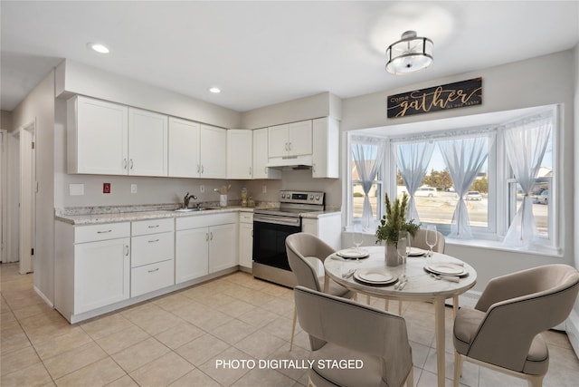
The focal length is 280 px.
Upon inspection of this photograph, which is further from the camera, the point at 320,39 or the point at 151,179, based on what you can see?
the point at 151,179

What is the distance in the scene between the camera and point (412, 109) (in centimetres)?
319

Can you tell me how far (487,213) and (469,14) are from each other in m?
2.26

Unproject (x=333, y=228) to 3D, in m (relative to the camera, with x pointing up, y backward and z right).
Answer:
(-0.46, -3.59, 0.57)

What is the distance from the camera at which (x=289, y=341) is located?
2.28 metres

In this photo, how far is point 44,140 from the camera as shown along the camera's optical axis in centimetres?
303

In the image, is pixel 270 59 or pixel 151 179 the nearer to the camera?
pixel 270 59

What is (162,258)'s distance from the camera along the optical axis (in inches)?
123

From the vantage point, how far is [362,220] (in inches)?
155

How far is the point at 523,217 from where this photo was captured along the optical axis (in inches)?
110

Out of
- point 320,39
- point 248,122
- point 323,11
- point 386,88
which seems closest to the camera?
point 323,11

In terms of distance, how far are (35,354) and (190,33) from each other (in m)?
2.71

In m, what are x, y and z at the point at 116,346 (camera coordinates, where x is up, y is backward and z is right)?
(-1.20, -2.18, -1.36)

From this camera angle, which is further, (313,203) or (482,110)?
(313,203)

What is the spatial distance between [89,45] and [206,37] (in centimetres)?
105

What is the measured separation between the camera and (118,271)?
9.09ft

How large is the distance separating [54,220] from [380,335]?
329cm

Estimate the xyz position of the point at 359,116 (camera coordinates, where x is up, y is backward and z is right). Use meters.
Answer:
(1.01, -3.63, 0.92)

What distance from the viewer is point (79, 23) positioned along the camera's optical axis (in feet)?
6.75

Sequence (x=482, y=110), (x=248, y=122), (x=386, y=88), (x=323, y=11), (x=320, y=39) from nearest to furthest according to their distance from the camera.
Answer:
(x=323, y=11)
(x=320, y=39)
(x=482, y=110)
(x=386, y=88)
(x=248, y=122)

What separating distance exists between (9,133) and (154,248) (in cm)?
345

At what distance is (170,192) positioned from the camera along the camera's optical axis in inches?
154

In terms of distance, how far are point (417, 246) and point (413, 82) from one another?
1.86 meters
